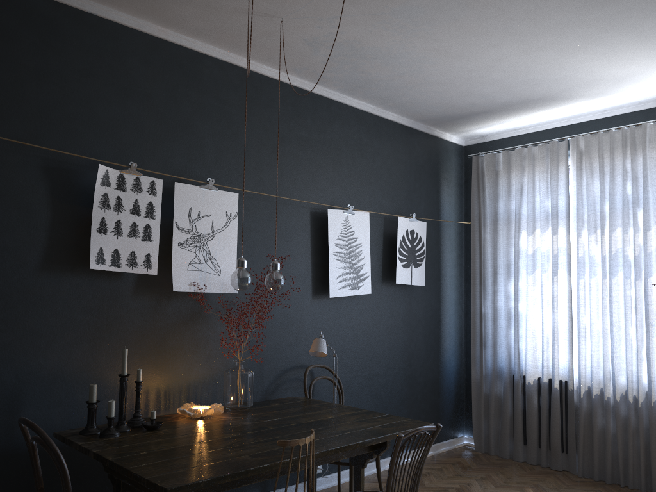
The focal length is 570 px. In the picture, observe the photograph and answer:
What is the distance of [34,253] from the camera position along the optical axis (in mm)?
2886

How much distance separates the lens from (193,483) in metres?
2.06

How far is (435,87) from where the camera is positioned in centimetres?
430

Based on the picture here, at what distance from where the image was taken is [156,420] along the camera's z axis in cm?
307

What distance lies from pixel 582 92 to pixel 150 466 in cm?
398

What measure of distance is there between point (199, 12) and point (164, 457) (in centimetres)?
237

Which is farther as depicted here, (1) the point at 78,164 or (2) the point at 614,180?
(2) the point at 614,180

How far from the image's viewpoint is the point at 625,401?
14.3ft

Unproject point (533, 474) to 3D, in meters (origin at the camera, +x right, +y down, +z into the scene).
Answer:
(1.67, 1.77, 4.59)

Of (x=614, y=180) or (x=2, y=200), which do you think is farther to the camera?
(x=614, y=180)

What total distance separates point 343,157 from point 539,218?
6.08ft

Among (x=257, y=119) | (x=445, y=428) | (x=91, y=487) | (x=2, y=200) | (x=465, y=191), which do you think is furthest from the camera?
(x=465, y=191)

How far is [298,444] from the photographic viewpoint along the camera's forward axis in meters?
2.22

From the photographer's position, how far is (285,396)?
3992 mm

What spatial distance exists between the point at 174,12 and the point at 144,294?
1.62 meters

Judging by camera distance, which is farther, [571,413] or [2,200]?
[571,413]

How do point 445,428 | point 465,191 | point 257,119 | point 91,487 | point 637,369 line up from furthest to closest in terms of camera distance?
point 465,191 > point 445,428 > point 637,369 > point 257,119 > point 91,487

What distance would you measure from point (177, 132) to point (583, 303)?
339 cm

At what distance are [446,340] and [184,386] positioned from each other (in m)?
2.79

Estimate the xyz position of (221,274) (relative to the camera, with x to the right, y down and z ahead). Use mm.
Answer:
(-665, 121, 3540)

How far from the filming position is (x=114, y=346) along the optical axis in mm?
3152

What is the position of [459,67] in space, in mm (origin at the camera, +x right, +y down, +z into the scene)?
(909, -1295, 3923)

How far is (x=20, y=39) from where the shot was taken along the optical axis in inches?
113
